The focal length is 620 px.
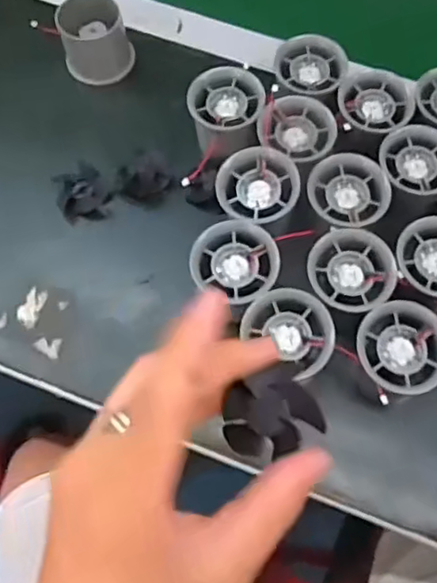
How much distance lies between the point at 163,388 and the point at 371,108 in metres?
0.319

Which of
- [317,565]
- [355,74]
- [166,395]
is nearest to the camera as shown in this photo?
[166,395]

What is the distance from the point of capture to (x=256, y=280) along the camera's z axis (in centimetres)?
40.1

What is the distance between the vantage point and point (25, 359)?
432 millimetres

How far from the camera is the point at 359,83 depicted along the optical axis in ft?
1.460

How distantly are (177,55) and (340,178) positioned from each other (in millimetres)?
202

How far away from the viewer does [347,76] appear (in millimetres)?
444

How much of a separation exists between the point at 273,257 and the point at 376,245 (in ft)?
0.225

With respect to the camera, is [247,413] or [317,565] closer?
[247,413]

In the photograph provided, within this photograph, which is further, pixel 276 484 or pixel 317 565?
pixel 317 565

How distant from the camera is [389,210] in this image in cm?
41.0

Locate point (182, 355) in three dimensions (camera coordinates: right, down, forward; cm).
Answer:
(-1.1, 2.0, 20.8)

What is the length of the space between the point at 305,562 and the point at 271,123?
0.650 m

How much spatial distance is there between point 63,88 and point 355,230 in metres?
0.288

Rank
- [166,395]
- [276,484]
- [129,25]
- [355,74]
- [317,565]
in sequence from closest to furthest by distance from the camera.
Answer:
[166,395] → [276,484] → [355,74] → [129,25] → [317,565]

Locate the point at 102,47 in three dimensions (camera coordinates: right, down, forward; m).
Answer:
(-0.094, -0.197, 0.487)

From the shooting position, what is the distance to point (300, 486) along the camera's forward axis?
0.801 feet

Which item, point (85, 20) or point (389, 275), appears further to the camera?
point (85, 20)

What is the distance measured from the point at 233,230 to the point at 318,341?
0.299 feet

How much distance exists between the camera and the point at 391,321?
0.388 metres

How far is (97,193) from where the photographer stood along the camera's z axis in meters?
0.469

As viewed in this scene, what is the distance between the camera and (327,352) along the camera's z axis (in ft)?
1.230

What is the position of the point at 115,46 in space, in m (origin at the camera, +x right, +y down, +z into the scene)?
(-0.084, -0.200, 0.491)
